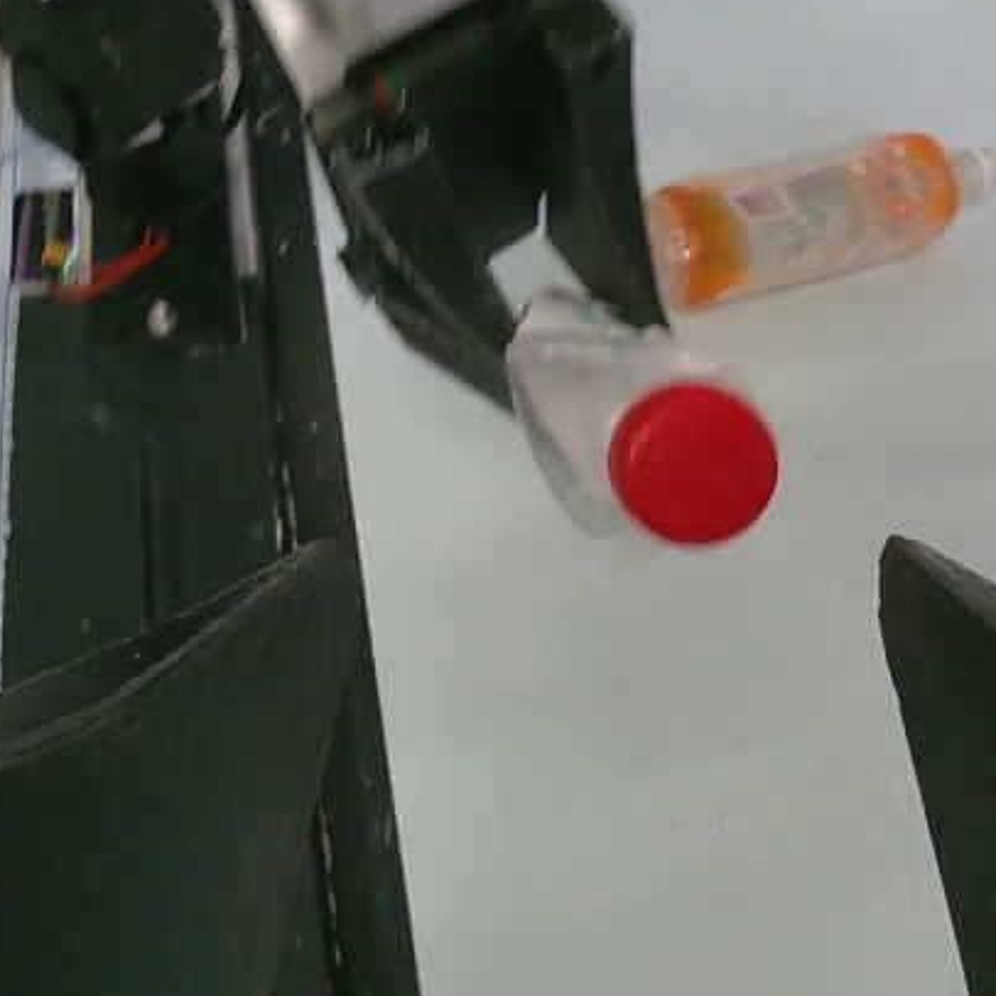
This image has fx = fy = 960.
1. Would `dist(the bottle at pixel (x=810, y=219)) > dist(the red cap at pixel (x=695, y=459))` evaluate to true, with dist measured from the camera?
Yes.
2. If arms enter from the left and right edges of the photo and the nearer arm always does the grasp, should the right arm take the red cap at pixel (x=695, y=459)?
Yes.
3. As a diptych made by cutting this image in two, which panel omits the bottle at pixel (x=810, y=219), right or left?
Left.
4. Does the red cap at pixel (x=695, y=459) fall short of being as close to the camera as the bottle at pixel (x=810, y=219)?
No.
